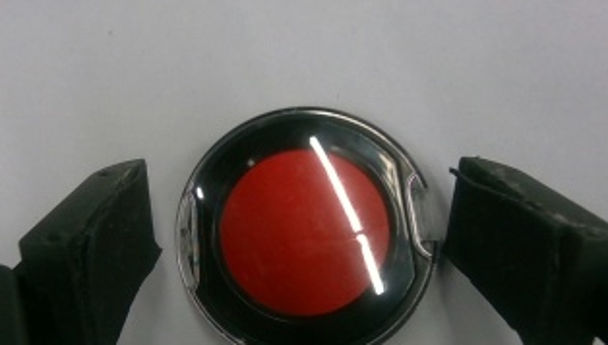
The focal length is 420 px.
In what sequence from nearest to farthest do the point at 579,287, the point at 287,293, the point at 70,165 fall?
1. the point at 579,287
2. the point at 287,293
3. the point at 70,165

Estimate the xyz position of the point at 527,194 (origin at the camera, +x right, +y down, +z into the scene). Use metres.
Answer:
(0.037, 0.004, 0.072)

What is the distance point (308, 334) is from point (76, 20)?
0.12 meters

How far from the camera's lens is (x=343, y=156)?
10.2 cm

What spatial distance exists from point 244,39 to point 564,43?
0.09 metres

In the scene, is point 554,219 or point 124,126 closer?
point 554,219

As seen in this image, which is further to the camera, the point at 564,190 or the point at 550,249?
the point at 564,190

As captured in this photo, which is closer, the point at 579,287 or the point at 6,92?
the point at 579,287

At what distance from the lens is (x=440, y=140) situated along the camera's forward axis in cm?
11.1

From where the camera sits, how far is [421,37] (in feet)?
0.39

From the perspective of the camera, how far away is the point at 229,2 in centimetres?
12.6

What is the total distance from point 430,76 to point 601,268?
0.221ft

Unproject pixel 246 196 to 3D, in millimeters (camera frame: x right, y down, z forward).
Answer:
(-14, 6, 99)

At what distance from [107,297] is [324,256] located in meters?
0.05

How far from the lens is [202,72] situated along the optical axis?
12.0 cm

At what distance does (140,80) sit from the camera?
120 millimetres

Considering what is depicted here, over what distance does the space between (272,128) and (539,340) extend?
6.8 cm

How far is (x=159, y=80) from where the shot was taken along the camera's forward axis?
0.12 m

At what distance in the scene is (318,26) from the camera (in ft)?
0.40

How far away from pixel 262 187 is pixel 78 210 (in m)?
0.04

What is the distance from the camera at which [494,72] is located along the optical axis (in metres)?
0.12

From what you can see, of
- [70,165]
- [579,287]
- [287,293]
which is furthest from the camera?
[70,165]

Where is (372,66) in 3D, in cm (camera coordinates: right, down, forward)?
(1.8, -2.9, 11.8)
